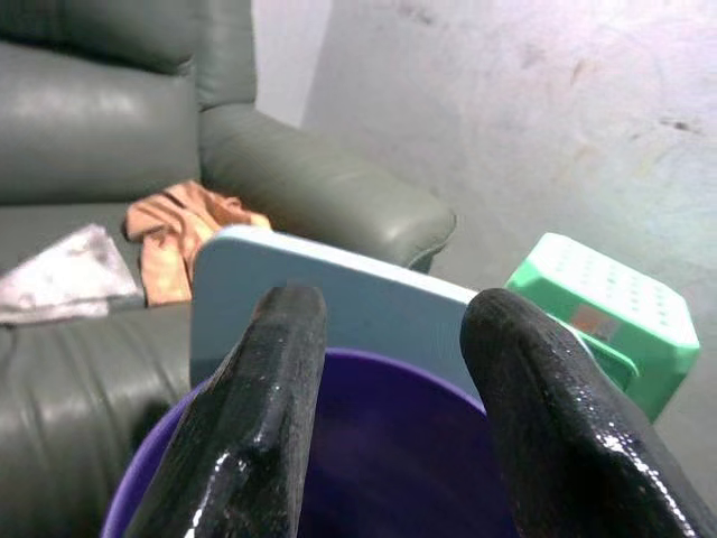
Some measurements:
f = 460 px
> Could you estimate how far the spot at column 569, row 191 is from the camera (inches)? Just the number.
38.1
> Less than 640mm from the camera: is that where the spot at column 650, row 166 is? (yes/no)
no
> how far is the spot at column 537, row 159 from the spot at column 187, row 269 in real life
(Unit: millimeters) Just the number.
768
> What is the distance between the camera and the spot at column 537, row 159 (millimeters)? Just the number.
1007
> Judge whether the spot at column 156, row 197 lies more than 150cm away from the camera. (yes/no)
no
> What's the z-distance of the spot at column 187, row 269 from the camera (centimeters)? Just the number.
67.9
